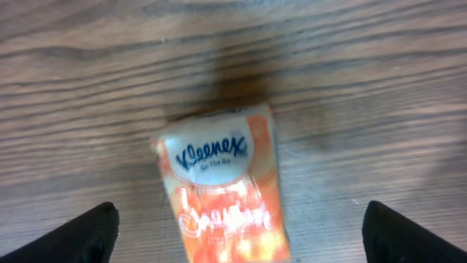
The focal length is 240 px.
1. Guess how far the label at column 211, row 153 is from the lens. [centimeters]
9.6 cm.
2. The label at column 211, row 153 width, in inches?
1.4 in.
